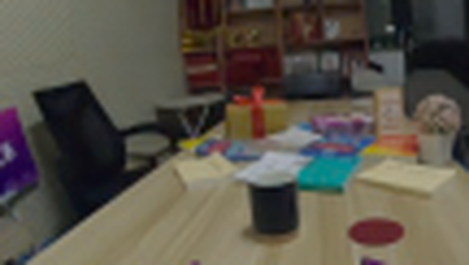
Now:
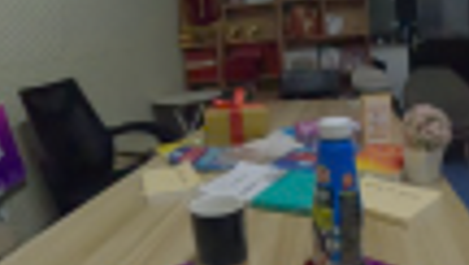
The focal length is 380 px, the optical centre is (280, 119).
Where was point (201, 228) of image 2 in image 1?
[259, 198]
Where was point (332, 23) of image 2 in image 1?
[330, 28]
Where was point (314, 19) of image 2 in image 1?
[314, 24]
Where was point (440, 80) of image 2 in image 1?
[437, 81]
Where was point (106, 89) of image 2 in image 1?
[112, 92]
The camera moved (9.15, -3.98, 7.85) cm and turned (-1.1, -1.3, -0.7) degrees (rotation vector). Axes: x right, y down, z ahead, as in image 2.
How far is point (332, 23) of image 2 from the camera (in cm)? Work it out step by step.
Same point in image 1: (330, 28)
Lens distortion: small
Corrected for the turn = (330, 28) rotated by (1.1, 1.3, 0.7) degrees = (340, 21)
Disparity in x = 340 - 332 = 8 px, too small to triangulate
Depth ≈ 345.6 cm
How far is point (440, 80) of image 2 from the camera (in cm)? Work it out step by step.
Same point in image 1: (437, 81)
Lens distortion: too large to triangulate
Depth ≈ 313.8 cm
